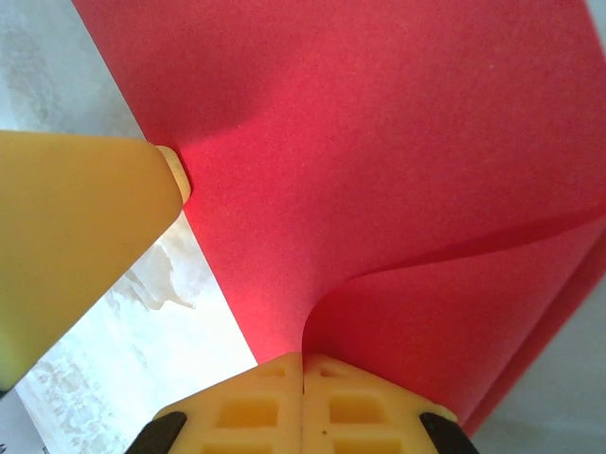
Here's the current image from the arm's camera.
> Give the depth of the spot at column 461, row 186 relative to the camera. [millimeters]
59 mm from the camera.
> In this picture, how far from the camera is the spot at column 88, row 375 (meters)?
I'd say 0.240 m.
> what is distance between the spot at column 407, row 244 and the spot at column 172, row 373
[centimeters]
The distance is about 12.7 cm.
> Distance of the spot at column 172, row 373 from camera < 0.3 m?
Yes.
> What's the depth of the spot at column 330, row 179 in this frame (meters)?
About 0.073 m.
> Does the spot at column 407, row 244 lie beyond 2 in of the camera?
Yes.
